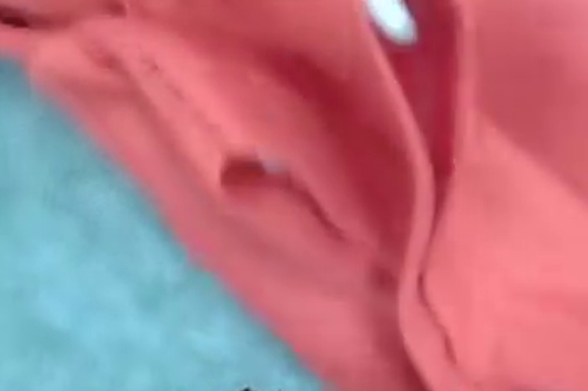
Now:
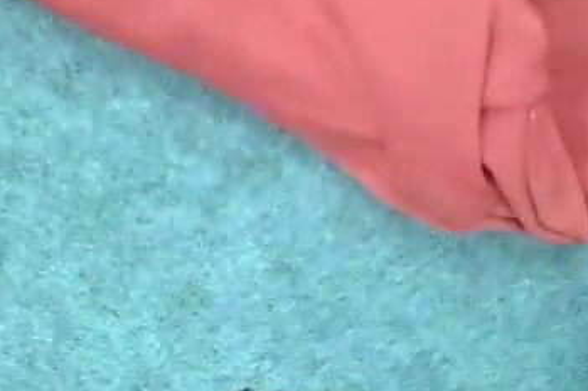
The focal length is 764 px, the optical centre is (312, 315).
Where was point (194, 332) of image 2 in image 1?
out of view
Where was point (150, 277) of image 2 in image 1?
out of view
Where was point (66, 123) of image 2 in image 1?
[134, 330]
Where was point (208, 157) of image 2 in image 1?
out of view
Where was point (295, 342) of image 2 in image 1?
out of view
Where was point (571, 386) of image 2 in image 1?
out of view
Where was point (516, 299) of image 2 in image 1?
out of view
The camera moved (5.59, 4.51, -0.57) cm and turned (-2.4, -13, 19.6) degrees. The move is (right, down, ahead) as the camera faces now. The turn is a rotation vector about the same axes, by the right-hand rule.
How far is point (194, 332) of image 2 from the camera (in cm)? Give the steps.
Match in image 1: out of view, so can't triangulate
Estimated depth ~ 19.4 cm
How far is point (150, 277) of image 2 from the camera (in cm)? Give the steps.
Match in image 1: out of view, so can't triangulate
Estimated depth ~ 18.8 cm
